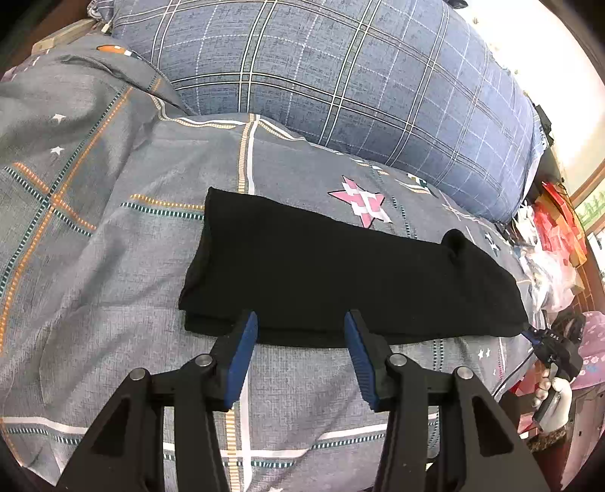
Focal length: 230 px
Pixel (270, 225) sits 8 inches from the camera.
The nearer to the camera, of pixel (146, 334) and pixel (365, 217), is pixel (146, 334).
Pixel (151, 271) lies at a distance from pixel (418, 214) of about 15 inches.
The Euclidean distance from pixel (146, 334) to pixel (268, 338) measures 4 inches.
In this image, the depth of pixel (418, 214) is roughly 14 inches.
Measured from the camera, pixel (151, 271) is 6 inches away.
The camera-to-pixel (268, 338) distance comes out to 7 inches.
